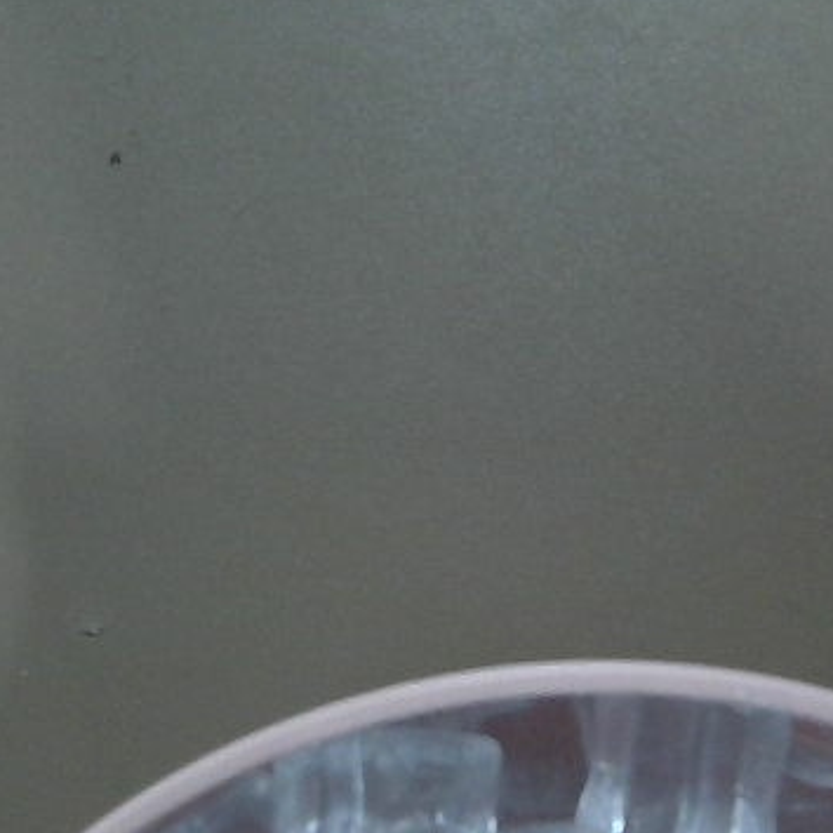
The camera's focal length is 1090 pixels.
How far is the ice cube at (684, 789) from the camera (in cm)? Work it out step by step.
Real size ≈ 2.7 cm
Edge pixels: (585, 782), (775, 797)
Size in pixels = √((775 − 585)² + (797 − 782)²) = 191 px
Distance from the camera = focal length × real size / size in pixels = 1090 × 2.7 / 191 = 15.4 cm
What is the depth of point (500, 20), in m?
0.218
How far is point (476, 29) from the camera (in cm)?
21.8
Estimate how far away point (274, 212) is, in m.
0.220
